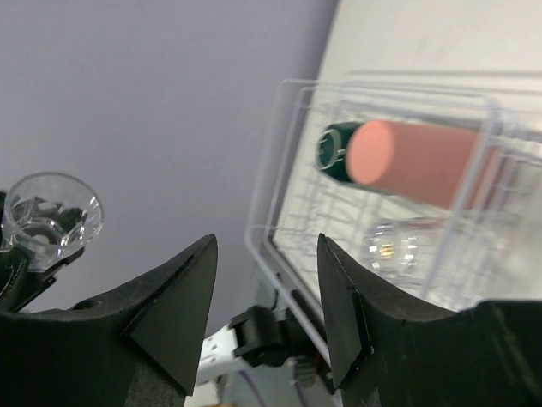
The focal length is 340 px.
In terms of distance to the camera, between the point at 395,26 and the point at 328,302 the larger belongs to the point at 395,26.
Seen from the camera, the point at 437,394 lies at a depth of four centimetres.
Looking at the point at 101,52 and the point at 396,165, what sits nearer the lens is the point at 396,165.
